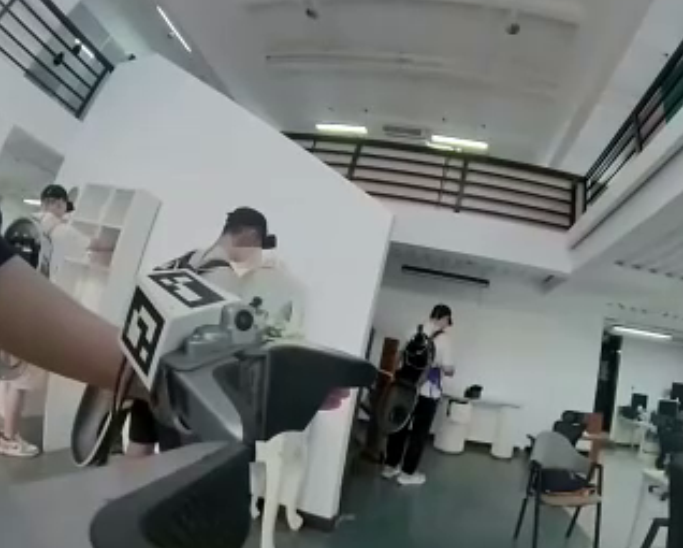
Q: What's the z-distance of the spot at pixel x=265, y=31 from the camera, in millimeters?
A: Approximately 5086 millimeters.
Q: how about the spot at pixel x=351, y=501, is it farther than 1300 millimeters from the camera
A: Yes.
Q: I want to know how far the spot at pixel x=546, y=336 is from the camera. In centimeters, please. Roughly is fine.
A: Approximately 380 centimeters.
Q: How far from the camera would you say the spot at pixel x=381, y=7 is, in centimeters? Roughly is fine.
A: Approximately 414 centimeters.
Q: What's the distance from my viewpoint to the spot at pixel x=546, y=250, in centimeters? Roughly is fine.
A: Approximately 303 centimeters.
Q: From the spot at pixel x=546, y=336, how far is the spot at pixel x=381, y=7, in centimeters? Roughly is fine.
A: Approximately 533 centimeters.
